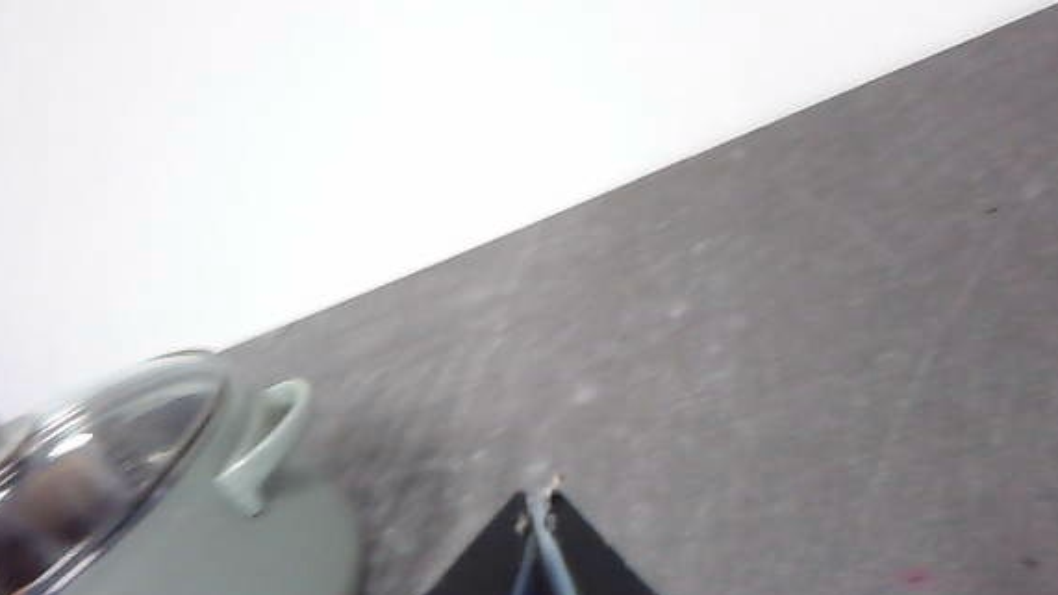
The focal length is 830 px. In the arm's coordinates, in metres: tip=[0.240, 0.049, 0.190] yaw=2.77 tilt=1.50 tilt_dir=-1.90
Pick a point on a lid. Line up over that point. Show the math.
Lid: pixel (23, 534)
Going straight down, the gripper lands: below the picture
Offset right in the picture ~ -0.352 m
Offset up in the picture ~ 0.269 m
Picture right, in the arm's axes = (cos(yaw), sin(yaw)) = (cos(2.77), sin(2.77)) = (-0.932, 0.363)
Picture up, in the arm's axes = (-sin(yaw), cos(yaw)) = (-0.363, -0.932)
Move = offset right * picture right + offset up * picture up = -0.352 * (-0.932, 0.363) + 0.269 * (-0.363, -0.932) = (0.230, -0.378) m
Target = tip + move = (0.240, 0.049) + (0.230, -0.378) = (0.470, -0.329) m
Length of the move = sqrt(0.230**2 + (-0.378)**2) = 0.442 m
Lined up before the move (within 0.02 m)? 0.442 >= 0.02, so no
